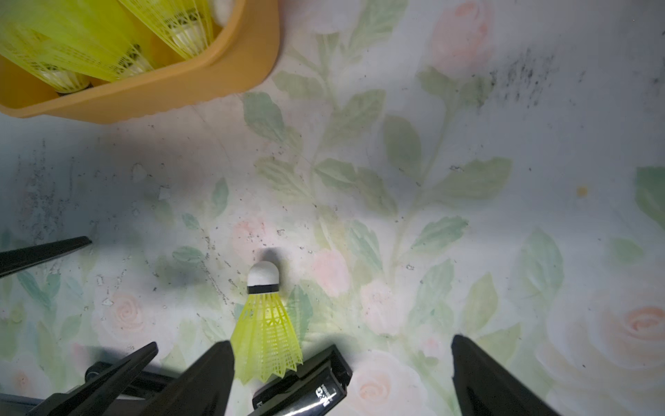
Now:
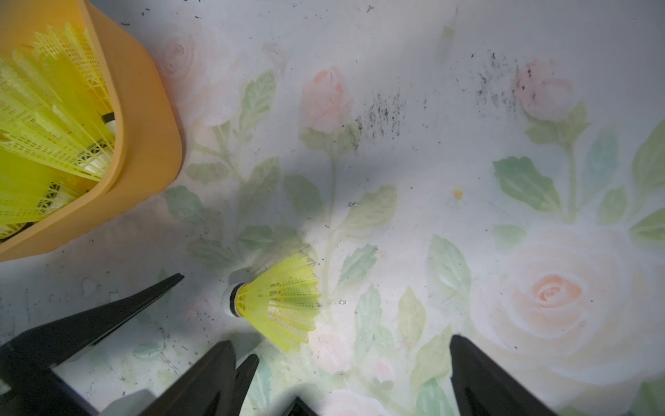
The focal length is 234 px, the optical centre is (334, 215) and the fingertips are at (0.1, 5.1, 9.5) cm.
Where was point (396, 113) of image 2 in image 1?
[542, 77]
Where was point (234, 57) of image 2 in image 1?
out of view
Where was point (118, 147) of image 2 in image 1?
[232, 22]
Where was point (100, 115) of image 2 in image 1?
out of view
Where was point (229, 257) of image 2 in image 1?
[299, 186]
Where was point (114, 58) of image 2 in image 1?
out of view
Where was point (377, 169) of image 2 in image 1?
[496, 136]
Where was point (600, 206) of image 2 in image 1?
out of view
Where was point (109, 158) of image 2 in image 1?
[202, 33]
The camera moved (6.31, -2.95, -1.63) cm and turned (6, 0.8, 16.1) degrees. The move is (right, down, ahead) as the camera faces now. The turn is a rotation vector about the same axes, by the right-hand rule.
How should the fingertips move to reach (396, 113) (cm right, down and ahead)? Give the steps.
In image 1: (542, 77)
Lens distortion: small
Without the rotation = (542, 77) rotated by (-6, -0.8, -16.1) degrees = (484, 62)
Shift in x = 484 − 396 = 88 px
Pixels from centre = 484 − 334 = 150 px
Depth = (focal length × move right − pixels from centre × move ahead) / shift = (234 × 6.31 − 150 × (-1.63)) / 88 = (1476.54 − (-244.5)) / 88 = 1721.04 / 88 = 19.6 cm
Right of the camera ≈ 5.1 cm
Down from the camera ≈ -7.9 cm
From the fingertips = (right, down, depth) − fingertips = (5.1, -7.9, 19.6) − (0.1, 5.1, 9.5) = (5.0, -13.0, 10.1) cm
Between the fingers? no
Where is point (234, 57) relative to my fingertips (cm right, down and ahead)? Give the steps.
In image 1: out of view, so can't triangulate
Depth by eye ≈ 21.4 cm
Right of the camera ≈ -9.2 cm
Down from the camera ≈ -13.4 cm
From the fingertips = (right, down, depth) − fingertips = (-9.2, -13.4, 21.4) − (0.1, 5.1, 9.5) = (-9.3, -18.5, 11.9) cm
Between the fingers? no
